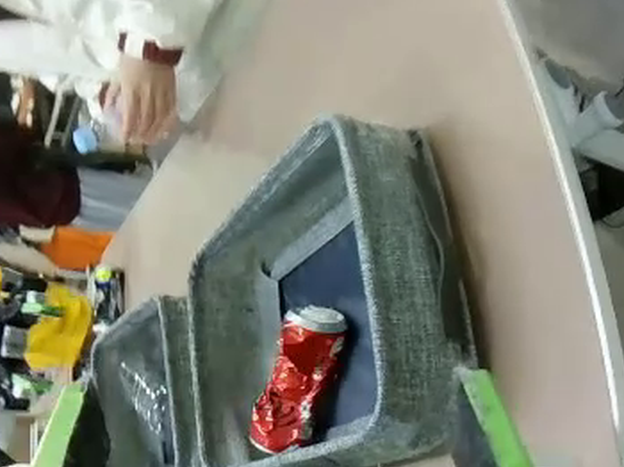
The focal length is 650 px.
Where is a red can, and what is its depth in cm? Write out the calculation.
Location: (312, 339)
Edge pixels: (273, 371), (326, 390)
Apparent size = sqrt((326 - 273)**2 + (390 - 371)**2) = 56 px
True size ~ 4.5 cm
Distance from the camera = focal length * true size / apparent size = 650 * 4.5 / 56 = 52.2 cm
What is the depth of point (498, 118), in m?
0.409
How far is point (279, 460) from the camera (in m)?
0.434
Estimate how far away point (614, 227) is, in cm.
108.1
